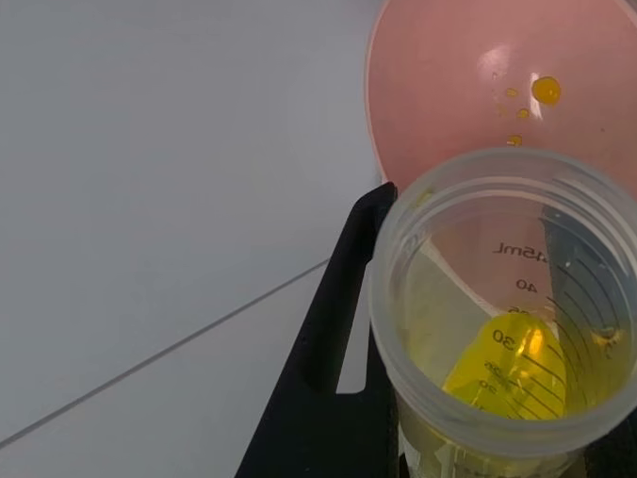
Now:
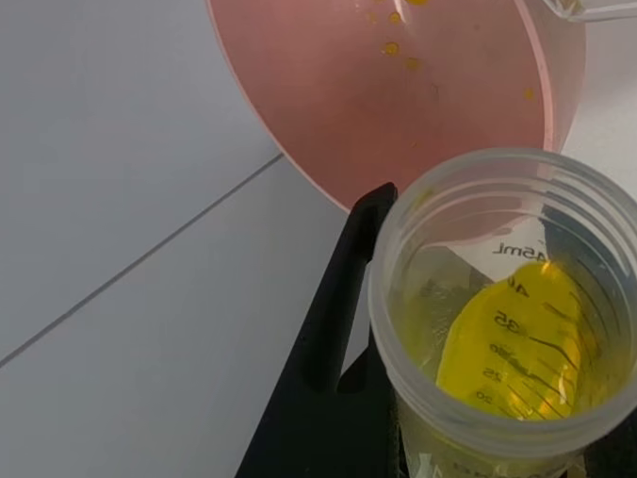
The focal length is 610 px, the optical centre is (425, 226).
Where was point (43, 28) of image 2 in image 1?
[216, 86]
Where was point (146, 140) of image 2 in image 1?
[270, 197]
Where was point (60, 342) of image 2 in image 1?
[151, 376]
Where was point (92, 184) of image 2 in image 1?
[217, 229]
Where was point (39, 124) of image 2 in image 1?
[189, 168]
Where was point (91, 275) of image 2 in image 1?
[194, 315]
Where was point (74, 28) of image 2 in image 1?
[239, 89]
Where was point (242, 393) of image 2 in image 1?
hidden
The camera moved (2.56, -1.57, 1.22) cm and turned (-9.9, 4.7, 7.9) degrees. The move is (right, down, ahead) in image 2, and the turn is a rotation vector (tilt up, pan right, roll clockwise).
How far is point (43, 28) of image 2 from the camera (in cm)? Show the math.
In image 1: (216, 86)
Lens distortion: small
Corrected for the turn = (216, 86) rotated by (9.9, -4.7, -7.9) degrees = (118, 0)
Disparity in x = 118 - 43 = 75 px
Pixels from centre = 118 - 425 = -307 px
Depth = (focal length · move right - pixels from centre · move ahead) / disparity = (610 · 2.56 - (-307) · 1.22) / 75 = (1561.6 - (-374.54)) / 75 = 1936.14 / 75 = 25.8 cm
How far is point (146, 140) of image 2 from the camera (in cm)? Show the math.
In image 1: (270, 197)
Lens distortion: small
Corrected for the turn = (270, 197) rotated by (9.9, -4.7, -7.9) degrees = (202, 114)
Disparity in x = 202 - 146 = 56 px
Pixels from centre = 202 - 425 = -223 px
Depth = (focal length · move right - pixels from centre · move ahead) / disparity = (610 · 2.56 - (-223) · 1.22) / 56 = (1561.6 - (-272.06)) / 56 = 1833.66 / 56 = 32.7 cm
